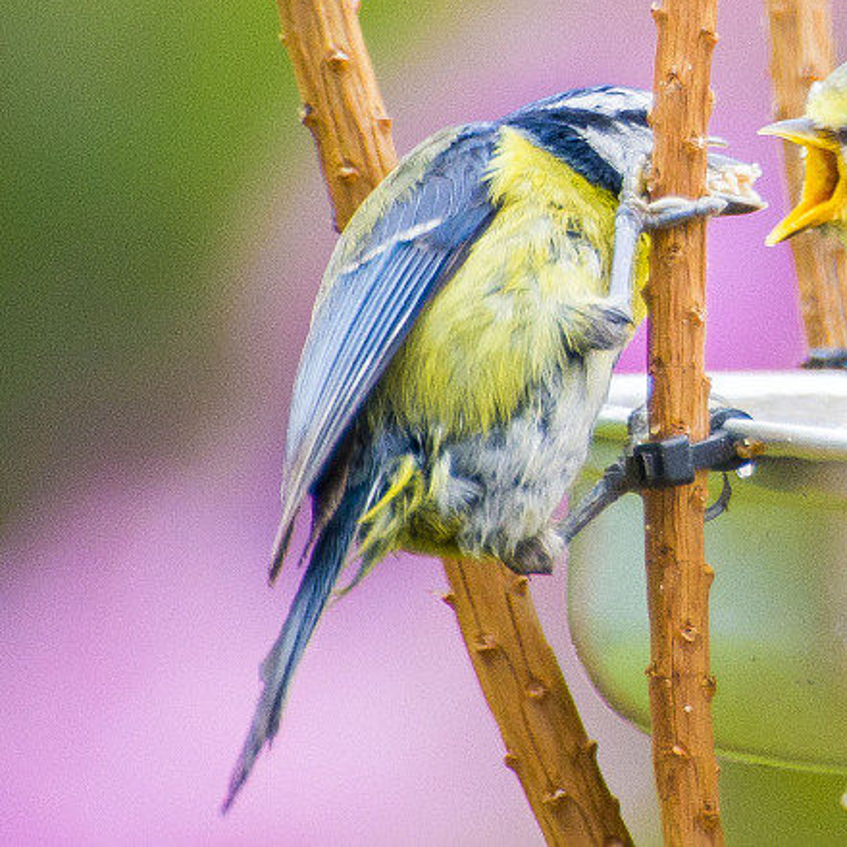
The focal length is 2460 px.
lens-to-black cable tie located at x=688, y=455 distance:
0.32 m.
point x=670, y=376 to the black cable tie located at x=688, y=455 dist:
0.01 m.
point x=670, y=376 range from camera:
0.32 m.
point x=590, y=154 range from camera:
0.38 m.
camera range to point x=605, y=299:
0.36 m.
point x=682, y=682 ↔ point x=590, y=154 distance:
0.10 m.
measured depth of point x=682, y=682:
0.32 m.
